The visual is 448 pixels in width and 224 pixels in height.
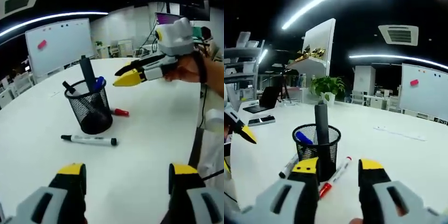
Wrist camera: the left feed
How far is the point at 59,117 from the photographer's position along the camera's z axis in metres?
0.336

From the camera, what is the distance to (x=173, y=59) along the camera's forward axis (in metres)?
0.176

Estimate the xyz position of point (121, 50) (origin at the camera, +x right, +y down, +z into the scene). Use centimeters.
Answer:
(32.9, -253.7, 423.4)

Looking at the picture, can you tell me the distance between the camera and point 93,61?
43.10 inches

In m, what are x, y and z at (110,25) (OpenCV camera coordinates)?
(-0.217, -4.143, 4.373)

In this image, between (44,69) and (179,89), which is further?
(44,69)

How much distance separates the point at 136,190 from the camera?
0.134 metres

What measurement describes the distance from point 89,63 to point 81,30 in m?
1.469

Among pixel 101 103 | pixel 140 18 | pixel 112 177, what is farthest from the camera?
pixel 140 18

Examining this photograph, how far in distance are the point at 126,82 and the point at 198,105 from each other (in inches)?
8.13

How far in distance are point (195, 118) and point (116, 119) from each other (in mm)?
191

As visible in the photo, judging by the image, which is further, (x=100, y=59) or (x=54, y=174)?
(x=100, y=59)

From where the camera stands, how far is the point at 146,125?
23.6 cm

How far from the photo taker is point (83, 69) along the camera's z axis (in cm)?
20.3

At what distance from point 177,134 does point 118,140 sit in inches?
4.60

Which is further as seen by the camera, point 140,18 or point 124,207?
point 140,18

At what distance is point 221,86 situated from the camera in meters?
0.171

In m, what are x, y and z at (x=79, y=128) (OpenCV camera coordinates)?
(-0.082, 0.040, 0.276)

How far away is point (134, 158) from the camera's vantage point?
0.180 meters

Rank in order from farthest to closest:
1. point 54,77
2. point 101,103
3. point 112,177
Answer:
point 54,77 > point 101,103 > point 112,177

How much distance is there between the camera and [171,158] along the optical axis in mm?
160

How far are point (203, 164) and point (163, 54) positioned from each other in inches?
11.02

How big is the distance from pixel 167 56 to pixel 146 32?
493.2 centimetres
